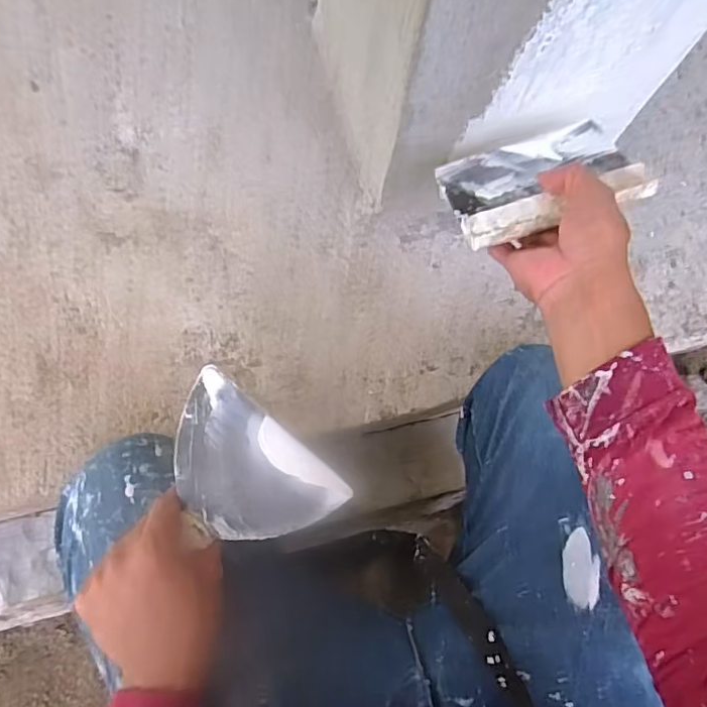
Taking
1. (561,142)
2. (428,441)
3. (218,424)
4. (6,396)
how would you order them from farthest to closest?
(428,441) → (6,396) → (561,142) → (218,424)

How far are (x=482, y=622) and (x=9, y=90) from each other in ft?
2.40

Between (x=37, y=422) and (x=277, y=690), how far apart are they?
375mm

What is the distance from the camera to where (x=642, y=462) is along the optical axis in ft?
1.18

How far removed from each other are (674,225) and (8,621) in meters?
0.89

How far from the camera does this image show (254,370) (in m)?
0.62

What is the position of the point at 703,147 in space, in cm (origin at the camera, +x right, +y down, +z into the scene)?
(40.9, -23.3, 70.0)

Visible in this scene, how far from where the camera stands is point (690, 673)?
0.32 m

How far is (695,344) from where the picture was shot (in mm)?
666

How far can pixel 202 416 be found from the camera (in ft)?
1.42

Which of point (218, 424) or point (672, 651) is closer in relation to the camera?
point (672, 651)

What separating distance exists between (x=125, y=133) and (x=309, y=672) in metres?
0.58

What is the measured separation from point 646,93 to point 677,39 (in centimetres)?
6.9

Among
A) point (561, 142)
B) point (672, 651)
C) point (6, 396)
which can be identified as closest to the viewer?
point (672, 651)

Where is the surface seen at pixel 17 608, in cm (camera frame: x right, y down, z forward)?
(-36.7, 28.3, 61.4)

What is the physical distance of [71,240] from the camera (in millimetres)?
647

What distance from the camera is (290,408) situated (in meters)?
0.62

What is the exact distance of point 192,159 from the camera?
0.67 metres

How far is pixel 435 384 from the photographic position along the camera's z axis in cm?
63.6

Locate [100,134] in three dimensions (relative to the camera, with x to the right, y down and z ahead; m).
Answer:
(-0.274, -0.231, 0.676)

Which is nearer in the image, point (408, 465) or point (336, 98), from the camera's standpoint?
point (336, 98)

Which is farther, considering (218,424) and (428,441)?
(428,441)

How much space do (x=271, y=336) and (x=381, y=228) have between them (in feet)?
0.56
